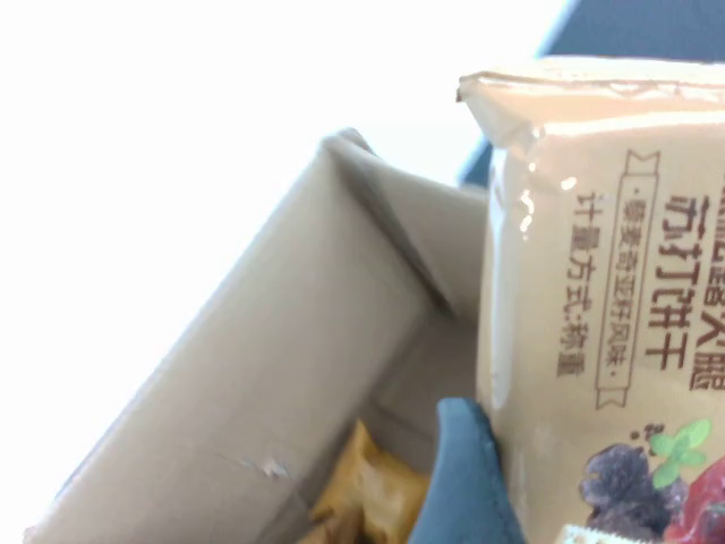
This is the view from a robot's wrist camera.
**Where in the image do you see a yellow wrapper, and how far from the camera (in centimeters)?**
[368, 499], 45.2 cm

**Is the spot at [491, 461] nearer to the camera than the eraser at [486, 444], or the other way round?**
There isn't an eraser in this view.

